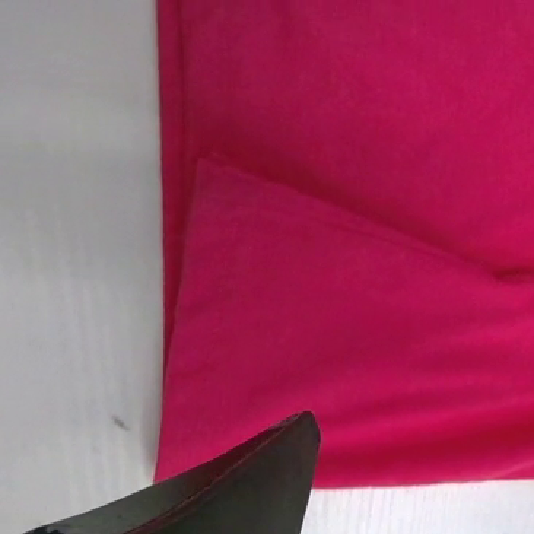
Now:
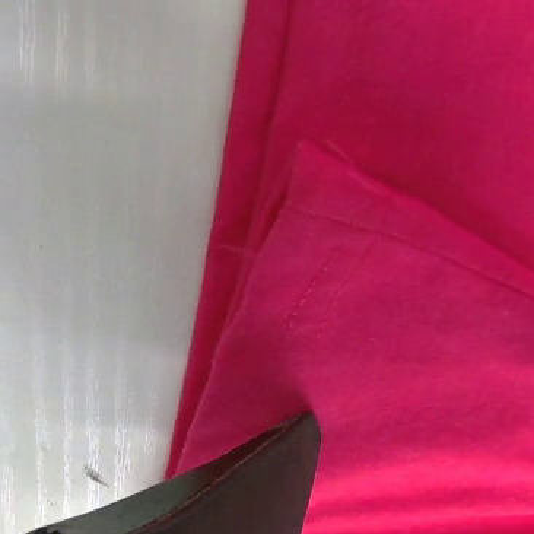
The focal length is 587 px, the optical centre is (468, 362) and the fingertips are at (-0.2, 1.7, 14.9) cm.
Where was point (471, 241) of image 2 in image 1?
[328, 205]
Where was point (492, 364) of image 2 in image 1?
[371, 295]
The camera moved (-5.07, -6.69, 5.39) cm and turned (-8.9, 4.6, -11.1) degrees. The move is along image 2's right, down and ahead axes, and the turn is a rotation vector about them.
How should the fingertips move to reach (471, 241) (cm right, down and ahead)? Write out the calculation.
Same point in image 1: (328, 205)
Lens distortion: small
Corrected for the turn = (328, 205) rotated by (8.9, -4.6, 11.1) degrees = (312, 67)
Parallax in y = 67 - 241 = -174 px
Pixels from centre = 67 - 362 = -295 px
Depth = (focal length · move down - pixels from centre · move ahead) / parallax = (587 · (-6.69) - (-295) · 5.39) / (-174) = (-3927.03 - (-1590.05)) / (-174) = -2336.98 / (-174) = 13.4 cm
Right of the camera = (x - centre x) · depth / focal length = (471 - 468) · 13.4 / 587 = 0.1 cm
Down from the camera = (y - centre y) · depth / focal length = (241 - 362) · 13.4 / 587 = -2.8 cm
From the fingertips = (right, down, depth) - fingertips = (0.1, -2.8, 13.4) - (-0.2, 1.7, 14.9) = (0.3, -4.5, -1.5) cm
Would closing now pinch that exact spot? no
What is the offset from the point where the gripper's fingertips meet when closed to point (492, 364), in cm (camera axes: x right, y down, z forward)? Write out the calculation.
Same point in image 1: (371, 295)
Lens distortion: small
Corrected for the turn = (371, 295) rotated by (8.9, -4.6, 11.1) degrees = (343, 176)
Parallax in y = 176 - 364 = -188 px
Pixels from centre = 176 - 362 = -186 px
Depth = (focal length · move down - pixels from centre · move ahead) / parallax = (587 · (-6.69) - (-186) · 5.39) / (-188) = (-3927.03 - (-1002.54)) / (-188) = -2924.49 / (-188) = 15.6 cm
Right of the camera = (x - centre x) · depth / focal length = (492 - 468) · 15.6 / 587 = 0.6 cm
Down from the camera = (y - centre y) · depth / focal length = (364 - 362) · 15.6 / 587 = 0.1 cm
From the fingertips = (right, down, depth) - fingertips = (0.6, 0.1, 15.6) - (-0.2, 1.7, 14.9) = (0.8, -1.6, 0.7) cm
Would closing now pinch that exact spot? no
